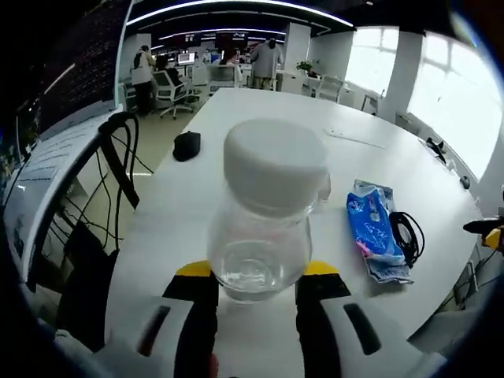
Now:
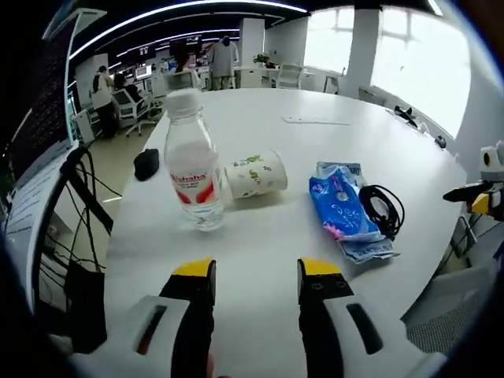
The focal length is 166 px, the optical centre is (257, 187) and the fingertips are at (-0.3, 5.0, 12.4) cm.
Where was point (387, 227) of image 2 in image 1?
[408, 255]
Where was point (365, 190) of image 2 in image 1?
[395, 216]
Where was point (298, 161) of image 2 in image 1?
[337, 175]
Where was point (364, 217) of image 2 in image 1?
[391, 240]
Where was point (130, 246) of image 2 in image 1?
[152, 223]
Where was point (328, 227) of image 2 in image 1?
[360, 244]
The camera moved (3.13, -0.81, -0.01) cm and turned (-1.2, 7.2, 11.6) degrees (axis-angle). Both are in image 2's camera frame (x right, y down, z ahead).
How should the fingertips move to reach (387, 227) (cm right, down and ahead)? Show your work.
Same point in image 1: (408, 255)
Lens distortion: too large to triangulate
Depth ≈ 19.6 cm
Right of the camera ≈ 20.6 cm
Down from the camera ≈ 6.4 cm
Offset = (right, down, depth) - fingertips = (20.6, 6.4, 19.6) - (-0.3, 5.0, 12.4) = (20.9, 1.4, 7.2) cm
Between the fingers? no
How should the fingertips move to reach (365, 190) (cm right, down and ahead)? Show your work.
Same point in image 1: (395, 216)
Lens distortion: too large to triangulate
Depth ≈ 25.3 cm
Right of the camera ≈ 19.6 cm
Down from the camera ≈ 0.6 cm
Offset = (right, down, depth) - fingertips = (19.6, 0.6, 25.3) - (-0.3, 5.0, 12.4) = (19.9, -4.4, 12.9) cm
Between the fingers? no
